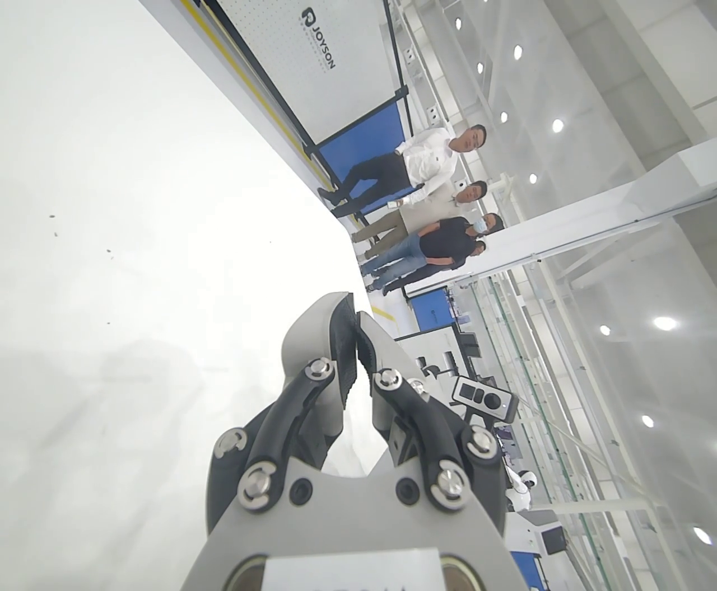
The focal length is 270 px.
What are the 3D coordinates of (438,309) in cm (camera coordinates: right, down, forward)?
(146.8, -4.5, 438.5)

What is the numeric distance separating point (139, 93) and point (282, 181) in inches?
9.25

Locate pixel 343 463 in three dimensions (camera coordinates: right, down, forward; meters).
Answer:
(-0.015, 0.204, 0.341)

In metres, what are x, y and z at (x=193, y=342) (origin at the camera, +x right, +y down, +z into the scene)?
(-0.130, 0.024, 0.202)

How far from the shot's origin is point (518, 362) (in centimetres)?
464.9

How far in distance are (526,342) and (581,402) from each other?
118.8 centimetres

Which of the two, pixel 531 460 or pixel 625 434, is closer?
pixel 625 434

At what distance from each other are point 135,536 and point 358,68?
253.7 centimetres

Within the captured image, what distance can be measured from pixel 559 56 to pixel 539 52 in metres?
0.40

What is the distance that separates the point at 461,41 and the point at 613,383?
6.09 m

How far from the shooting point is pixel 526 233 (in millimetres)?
2873

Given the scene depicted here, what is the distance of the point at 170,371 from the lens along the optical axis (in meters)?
0.18

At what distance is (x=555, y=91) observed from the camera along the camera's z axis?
304.7 centimetres

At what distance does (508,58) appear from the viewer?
3.56 meters

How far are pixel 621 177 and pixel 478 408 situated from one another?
3.85 metres

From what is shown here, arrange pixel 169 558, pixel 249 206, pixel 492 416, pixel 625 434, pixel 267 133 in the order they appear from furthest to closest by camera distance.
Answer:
pixel 625 434 → pixel 267 133 → pixel 249 206 → pixel 492 416 → pixel 169 558

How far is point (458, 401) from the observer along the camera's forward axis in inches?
11.77

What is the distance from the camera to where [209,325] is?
0.22 meters

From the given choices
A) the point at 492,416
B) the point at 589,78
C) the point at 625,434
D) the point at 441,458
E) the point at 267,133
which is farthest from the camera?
the point at 625,434

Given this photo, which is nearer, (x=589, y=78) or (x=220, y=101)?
(x=220, y=101)

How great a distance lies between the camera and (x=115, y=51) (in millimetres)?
209

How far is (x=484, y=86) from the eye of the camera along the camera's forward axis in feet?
14.16

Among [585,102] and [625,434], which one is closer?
[585,102]
